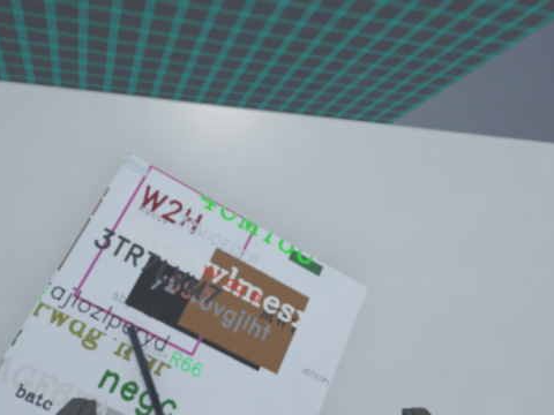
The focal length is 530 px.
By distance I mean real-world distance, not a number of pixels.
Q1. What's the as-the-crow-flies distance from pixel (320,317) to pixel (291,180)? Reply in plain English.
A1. My estimate is 7.3 cm.

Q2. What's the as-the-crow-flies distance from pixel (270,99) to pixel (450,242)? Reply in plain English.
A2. My estimate is 48.1 cm.

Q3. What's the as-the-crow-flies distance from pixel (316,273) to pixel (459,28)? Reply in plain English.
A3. My estimate is 42.0 cm.

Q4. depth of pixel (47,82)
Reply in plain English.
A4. I'd say 67.3 cm.

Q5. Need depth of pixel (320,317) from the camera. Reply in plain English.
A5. Somewhere near 26.3 cm.

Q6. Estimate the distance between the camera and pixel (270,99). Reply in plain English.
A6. 74.6 cm.

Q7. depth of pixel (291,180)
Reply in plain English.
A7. That's 28.3 cm.

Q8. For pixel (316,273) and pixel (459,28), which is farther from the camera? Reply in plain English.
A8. That would be pixel (459,28).

